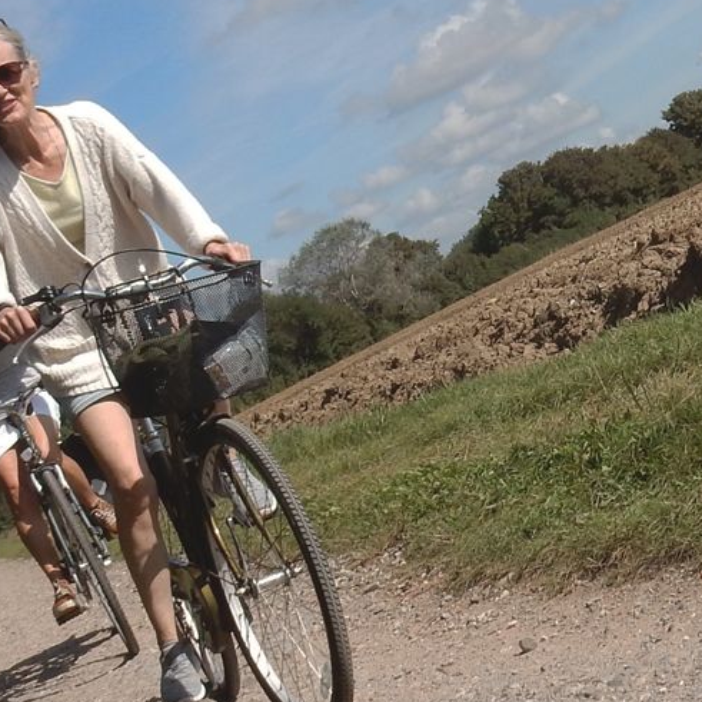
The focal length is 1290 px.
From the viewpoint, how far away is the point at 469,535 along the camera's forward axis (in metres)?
6.04

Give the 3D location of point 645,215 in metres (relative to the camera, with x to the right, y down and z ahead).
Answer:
(4.26, -1.96, 18.41)

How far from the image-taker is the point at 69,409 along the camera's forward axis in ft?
13.8

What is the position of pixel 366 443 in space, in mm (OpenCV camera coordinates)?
(123, 708, 9948)

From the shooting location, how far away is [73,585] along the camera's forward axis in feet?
23.2

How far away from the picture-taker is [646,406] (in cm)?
629

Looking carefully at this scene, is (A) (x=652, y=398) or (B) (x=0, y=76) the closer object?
(B) (x=0, y=76)

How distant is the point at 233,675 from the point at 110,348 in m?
1.36

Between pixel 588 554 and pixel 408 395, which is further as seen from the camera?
pixel 408 395

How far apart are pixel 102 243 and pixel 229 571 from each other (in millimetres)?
1146

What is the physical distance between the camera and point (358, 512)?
743 centimetres

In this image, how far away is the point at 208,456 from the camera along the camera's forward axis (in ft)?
13.6

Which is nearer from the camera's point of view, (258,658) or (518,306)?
(258,658)

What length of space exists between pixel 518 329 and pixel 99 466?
831cm

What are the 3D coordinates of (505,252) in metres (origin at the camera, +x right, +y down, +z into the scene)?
(4.33, -2.77, 35.95)

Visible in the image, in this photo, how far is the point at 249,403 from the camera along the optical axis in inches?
764

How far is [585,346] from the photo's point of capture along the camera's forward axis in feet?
32.1

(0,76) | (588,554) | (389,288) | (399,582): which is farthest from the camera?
(389,288)

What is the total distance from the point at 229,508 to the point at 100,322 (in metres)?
0.77

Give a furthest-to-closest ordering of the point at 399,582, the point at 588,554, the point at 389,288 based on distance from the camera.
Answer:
the point at 389,288
the point at 399,582
the point at 588,554

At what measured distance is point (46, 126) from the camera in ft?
13.3

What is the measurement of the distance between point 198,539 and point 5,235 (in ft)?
3.91

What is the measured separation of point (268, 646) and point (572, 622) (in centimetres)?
120
